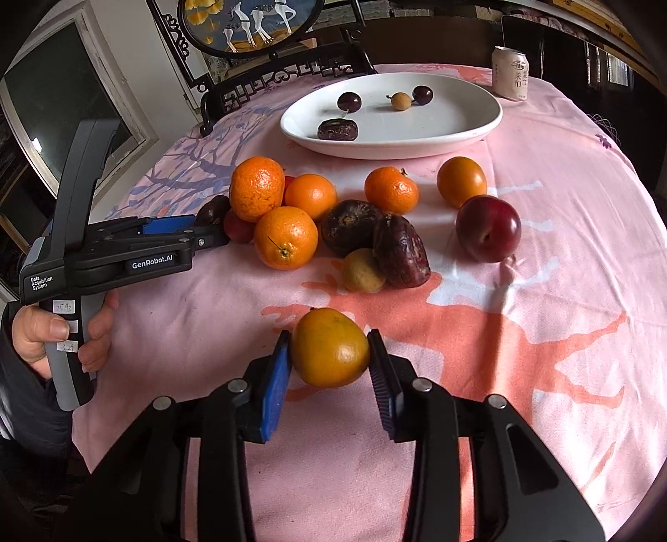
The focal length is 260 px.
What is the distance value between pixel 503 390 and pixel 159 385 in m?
0.212

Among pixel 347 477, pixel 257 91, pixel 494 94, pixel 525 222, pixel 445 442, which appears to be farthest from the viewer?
pixel 257 91

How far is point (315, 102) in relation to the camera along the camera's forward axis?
30.3cm

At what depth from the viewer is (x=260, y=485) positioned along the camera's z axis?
0.311 ft

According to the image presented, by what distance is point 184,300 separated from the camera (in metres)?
0.182

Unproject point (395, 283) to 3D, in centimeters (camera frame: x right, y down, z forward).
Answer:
(3.3, 0.5, 12.7)

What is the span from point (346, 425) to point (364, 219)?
116 millimetres

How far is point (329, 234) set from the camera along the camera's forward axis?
0.158m

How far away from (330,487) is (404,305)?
104 mm

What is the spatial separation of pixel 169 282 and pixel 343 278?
6.43 inches

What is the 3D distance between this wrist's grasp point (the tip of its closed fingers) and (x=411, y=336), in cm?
4.1

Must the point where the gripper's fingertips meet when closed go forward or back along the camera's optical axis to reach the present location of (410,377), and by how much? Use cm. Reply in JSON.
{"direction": "back", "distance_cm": 4.8}

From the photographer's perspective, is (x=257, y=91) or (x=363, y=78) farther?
(x=257, y=91)

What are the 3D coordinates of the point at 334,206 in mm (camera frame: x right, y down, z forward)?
(3, -47, 177)

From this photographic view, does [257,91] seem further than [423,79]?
Yes

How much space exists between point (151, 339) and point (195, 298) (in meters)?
0.055

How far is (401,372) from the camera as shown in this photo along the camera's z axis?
8.5 centimetres

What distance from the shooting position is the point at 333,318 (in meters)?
0.105

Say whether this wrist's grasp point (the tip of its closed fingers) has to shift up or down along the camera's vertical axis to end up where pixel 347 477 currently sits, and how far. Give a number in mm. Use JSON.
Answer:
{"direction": "down", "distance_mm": 59}

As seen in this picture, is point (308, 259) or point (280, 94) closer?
point (308, 259)

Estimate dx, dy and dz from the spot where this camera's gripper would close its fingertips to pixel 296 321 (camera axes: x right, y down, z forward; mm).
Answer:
(-21, -8, 18)

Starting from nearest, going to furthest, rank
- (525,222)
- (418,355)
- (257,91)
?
(418,355) < (525,222) < (257,91)

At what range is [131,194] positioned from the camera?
39.0 centimetres

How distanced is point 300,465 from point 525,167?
280 millimetres

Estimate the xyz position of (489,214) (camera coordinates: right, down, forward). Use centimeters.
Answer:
(8.5, -3.1, 11.6)

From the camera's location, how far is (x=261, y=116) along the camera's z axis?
1.276 feet

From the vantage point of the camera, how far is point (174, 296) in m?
0.188
